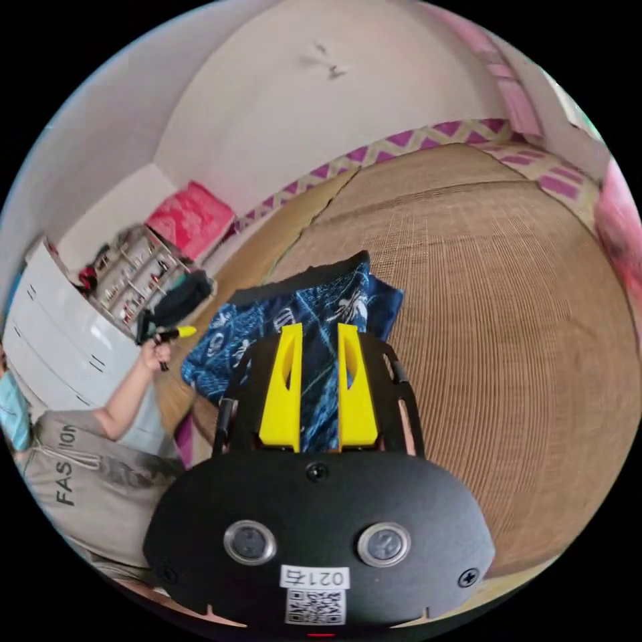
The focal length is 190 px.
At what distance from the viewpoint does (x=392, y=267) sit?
0.459 meters

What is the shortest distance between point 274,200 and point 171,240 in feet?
5.626

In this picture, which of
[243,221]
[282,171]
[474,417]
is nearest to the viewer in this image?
[474,417]

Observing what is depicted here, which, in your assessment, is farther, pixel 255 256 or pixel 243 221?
pixel 243 221

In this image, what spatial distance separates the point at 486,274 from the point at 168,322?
1527mm

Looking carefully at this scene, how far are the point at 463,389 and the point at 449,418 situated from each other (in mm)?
49

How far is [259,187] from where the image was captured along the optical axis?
7.118 feet

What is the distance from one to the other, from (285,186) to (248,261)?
5.460ft

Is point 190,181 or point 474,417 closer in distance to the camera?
point 474,417

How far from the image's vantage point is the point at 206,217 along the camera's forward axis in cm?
245.0

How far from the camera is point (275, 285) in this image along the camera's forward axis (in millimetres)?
681

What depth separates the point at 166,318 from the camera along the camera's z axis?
97.1 cm

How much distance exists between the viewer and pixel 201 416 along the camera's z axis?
0.490 m

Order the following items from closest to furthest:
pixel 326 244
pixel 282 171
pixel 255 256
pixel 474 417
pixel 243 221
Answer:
pixel 474 417 → pixel 326 244 → pixel 255 256 → pixel 282 171 → pixel 243 221

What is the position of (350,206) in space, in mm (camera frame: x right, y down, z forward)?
(135, -628, 869)

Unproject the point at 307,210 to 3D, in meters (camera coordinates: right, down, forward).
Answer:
(-0.122, -0.842, 1.220)

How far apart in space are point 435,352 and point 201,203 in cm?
368.6

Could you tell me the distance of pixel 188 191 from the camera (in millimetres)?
2189

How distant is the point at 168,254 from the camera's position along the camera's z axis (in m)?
2.382

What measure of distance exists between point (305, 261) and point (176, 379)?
0.801 meters

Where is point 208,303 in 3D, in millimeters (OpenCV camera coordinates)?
(-743, -152, 1075)

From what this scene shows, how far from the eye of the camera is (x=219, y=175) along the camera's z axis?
2.096 metres

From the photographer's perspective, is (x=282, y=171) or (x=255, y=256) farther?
(x=282, y=171)
